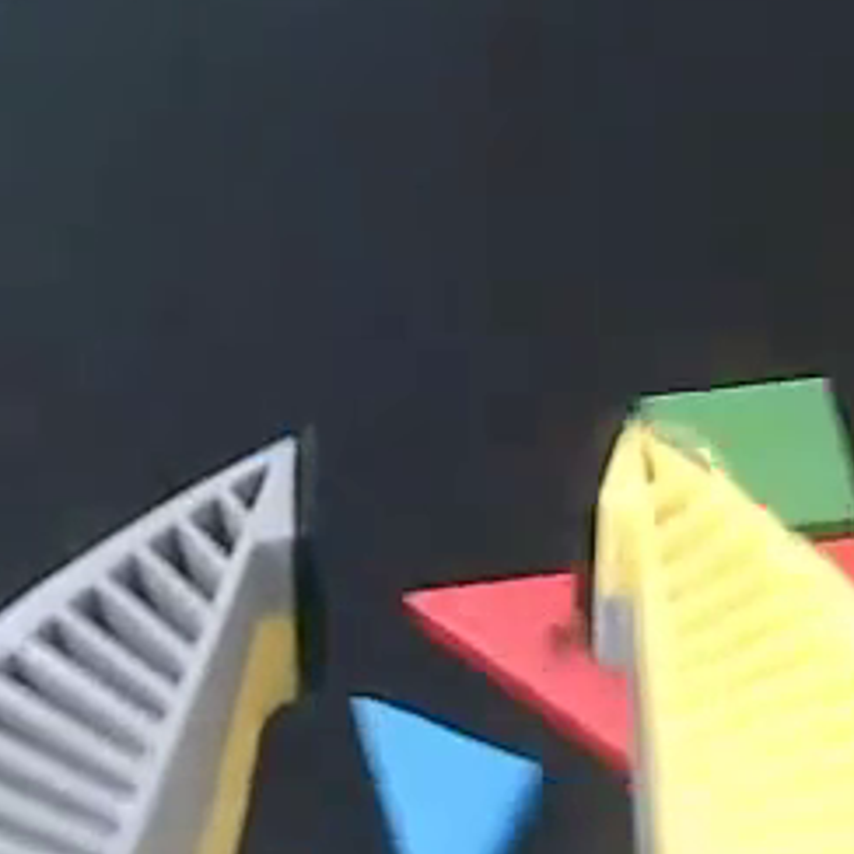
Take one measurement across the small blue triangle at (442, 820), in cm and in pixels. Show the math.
Physical size ≈ 2.4 cm
Endpoints: (389, 837), (536, 792)
Size in pixels = √((536 - 389)² + (837 - 792)²) = 154 px
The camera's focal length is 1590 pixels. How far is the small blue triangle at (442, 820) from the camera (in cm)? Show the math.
Distance = focal length · physical size / size in pixels = 1590 · 2.4 / 154 = 24.8 cm
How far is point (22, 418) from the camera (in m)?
0.35
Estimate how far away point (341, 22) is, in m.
0.44
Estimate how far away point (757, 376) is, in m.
0.32
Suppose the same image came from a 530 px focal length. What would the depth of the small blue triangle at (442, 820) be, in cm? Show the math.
Distance = focal length · physical size / size in pixels = 530 · 2.4 / 154 = 8.3 cm
